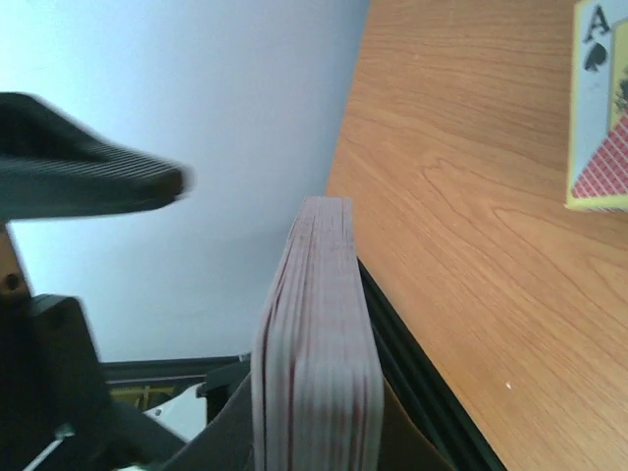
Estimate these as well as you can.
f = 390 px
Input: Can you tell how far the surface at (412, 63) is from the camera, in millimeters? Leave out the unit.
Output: 331
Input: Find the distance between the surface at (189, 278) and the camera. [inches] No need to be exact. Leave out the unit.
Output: 23
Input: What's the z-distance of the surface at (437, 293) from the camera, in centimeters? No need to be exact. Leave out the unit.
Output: 28
